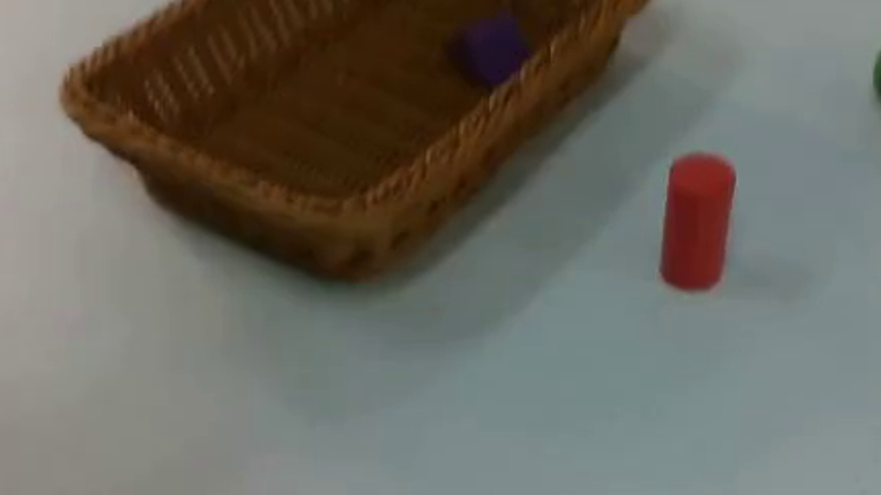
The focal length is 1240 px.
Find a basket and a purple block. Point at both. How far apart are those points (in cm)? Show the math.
Basket: at (290, 104), depth ≈ 67.2 cm
Purple block: at (490, 51), depth ≈ 66.6 cm
Gap across the image ≈ 11.1 cm
Depth gap = 67.2 - 66.6 = 0.6 cm
Straight-line distance = √(gap across the image² + depth gap²) = √(11.1² + 0.6²) = 11.1 cm
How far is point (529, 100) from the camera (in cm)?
59.3
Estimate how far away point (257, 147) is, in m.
0.646
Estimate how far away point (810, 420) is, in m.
0.524
